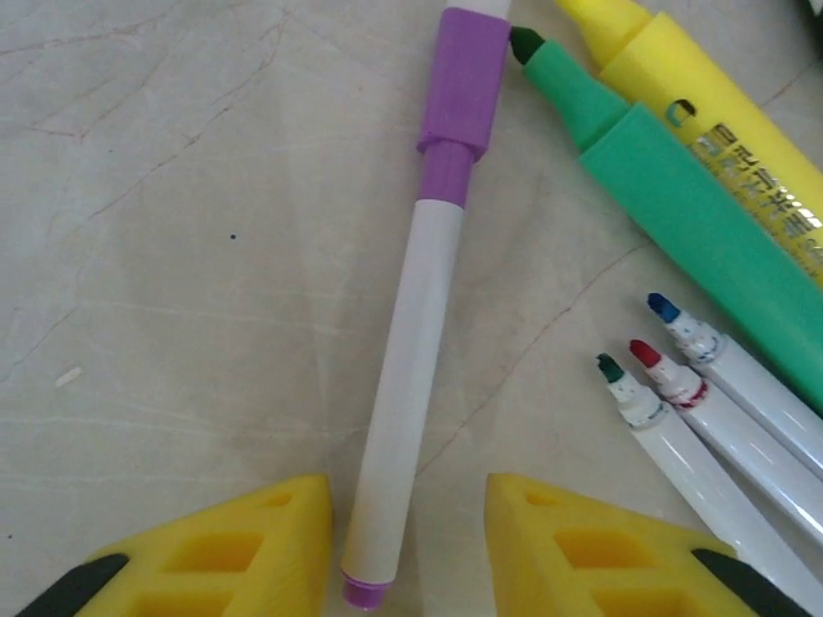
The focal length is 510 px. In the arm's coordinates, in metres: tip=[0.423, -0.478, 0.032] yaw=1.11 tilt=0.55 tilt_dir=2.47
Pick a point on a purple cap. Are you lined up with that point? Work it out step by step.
Purple cap: pixel (364, 597)
Spot straight below the gripper: (408, 501)
Gap right in the picture ≈ -0.008 m
Gap up in the picture ≈ -0.015 m
Picture right, in the arm's axes = (cos(yaw), sin(yaw)) = (cos(1.11), sin(1.11)) = (0.445, 0.896)
Picture up, in the arm's axes = (-sin(yaw), cos(yaw)) = (-0.896, 0.445)
Move = gap right × picture right + gap up × picture up = -0.008 × (0.445, 0.896) + (-0.015) × (-0.896, 0.445) = (0.010, -0.014) m
New position = tip + move = (0.423, -0.478) + (0.010, -0.014) = (0.433, -0.492) m
Length of the move = √(0.010² + (-0.014)²) = 0.017 m
Lined up (within 0.02 m)? 0.017 < 0.02, so yes
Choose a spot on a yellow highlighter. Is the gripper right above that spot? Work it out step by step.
Yellow highlighter: pixel (647, 58)
Spot straight below the gripper: (408, 501)
Gap right in the picture ≈ 0.045 m
Gap up in the picture ≈ 0.081 m
Picture right, in the arm's axes = (cos(yaw), sin(yaw)) = (cos(1.11), sin(1.11)) = (0.445, 0.896)
Picture up, in the arm's axes = (-sin(yaw), cos(yaw)) = (-0.896, 0.445)
Move = gap right × picture right + gap up × picture up = 0.045 × (0.445, 0.896) + 0.081 × (-0.896, 0.445) = (-0.053, 0.076) m
New position = tip + move = (0.423, -0.478) + (-0.053, 0.076) = (0.370, -0.402) m
Length of the move = √((-0.053)² + 0.076²) = 0.093 m
Lined up (within 0.02 m)? 0.093 ≥ 0.02, so no
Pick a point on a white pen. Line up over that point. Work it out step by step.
White pen: pixel (661, 431)
Spot straight below the gripper: (408, 501)
Gap right in the picture ≈ 0.049 m
Gap up in the picture ≈ 0.011 m
Picture right, in the arm's axes = (cos(yaw), sin(yaw)) = (cos(1.11), sin(1.11)) = (0.445, 0.896)
Picture up, in the arm's axes = (-sin(yaw), cos(yaw)) = (-0.896, 0.445)
Move = gap right × picture right + gap up × picture up = 0.049 × (0.445, 0.896) + 0.011 × (-0.896, 0.445) = (0.012, 0.049) m
New position = tip + move = (0.423, -0.478) + (0.012, 0.049) = (0.435, -0.429) m
Length of the move = √(0.012² + 0.049²) = 0.050 m
Lined up before the move (within 0.02 m)? 0.050 ≥ 0.02, so no
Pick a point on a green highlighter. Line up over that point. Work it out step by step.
Green highlighter: pixel (661, 185)
Spot straight below the gripper: (408, 501)
Gap right in the picture ≈ 0.047 m
Gap up in the picture ≈ 0.058 m
Picture right, in the arm's axes = (cos(yaw), sin(yaw)) = (cos(1.11), sin(1.11)) = (0.445, 0.896)
Picture up, in the arm's axes = (-sin(yaw), cos(yaw)) = (-0.896, 0.445)
Move = gap right × picture right + gap up × picture up = 0.047 × (0.445, 0.896) + 0.058 × (-0.896, 0.445) = (-0.031, 0.068) m
New position = tip + move = (0.423, -0.478) + (-0.031, 0.068) = (0.392, -0.410) m
Length of the move = √((-0.031)² + 0.068²) = 0.075 m
Lined up before the move (within 0.02 m)? 0.075 ≥ 0.02, so no
